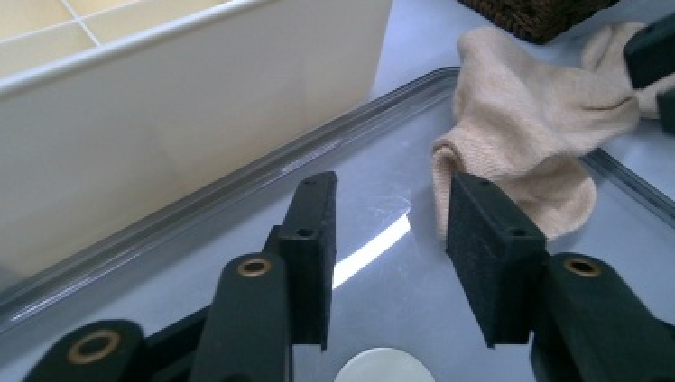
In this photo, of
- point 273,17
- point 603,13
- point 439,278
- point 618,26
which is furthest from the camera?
point 603,13

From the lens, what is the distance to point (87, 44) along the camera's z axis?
149mm

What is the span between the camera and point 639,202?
0.168 metres

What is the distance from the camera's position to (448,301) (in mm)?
143

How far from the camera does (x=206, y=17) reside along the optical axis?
0.107 m

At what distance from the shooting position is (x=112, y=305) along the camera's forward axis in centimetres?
13.9

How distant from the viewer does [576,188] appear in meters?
0.153

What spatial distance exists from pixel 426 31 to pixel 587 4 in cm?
10.1

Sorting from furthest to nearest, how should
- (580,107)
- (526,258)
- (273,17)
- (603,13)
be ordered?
1. (603,13)
2. (580,107)
3. (273,17)
4. (526,258)

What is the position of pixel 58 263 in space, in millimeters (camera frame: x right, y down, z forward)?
(-98, 26, 140)

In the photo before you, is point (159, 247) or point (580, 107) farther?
point (580, 107)

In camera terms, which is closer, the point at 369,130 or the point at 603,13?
the point at 369,130

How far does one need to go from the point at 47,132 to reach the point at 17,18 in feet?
0.428

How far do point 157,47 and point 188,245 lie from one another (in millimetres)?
76

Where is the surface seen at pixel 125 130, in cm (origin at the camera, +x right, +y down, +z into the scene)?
(-6.3, -1.8, 11.7)

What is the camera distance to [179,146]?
0.447ft

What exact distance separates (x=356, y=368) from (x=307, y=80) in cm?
10.6

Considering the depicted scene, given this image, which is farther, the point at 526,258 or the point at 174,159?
the point at 174,159

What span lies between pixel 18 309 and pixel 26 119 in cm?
7.5

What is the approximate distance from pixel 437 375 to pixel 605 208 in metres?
0.107

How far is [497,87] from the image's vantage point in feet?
0.482

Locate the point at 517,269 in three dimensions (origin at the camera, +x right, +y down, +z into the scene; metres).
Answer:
(0.030, 0.013, 0.064)

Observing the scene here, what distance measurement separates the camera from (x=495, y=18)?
0.239m
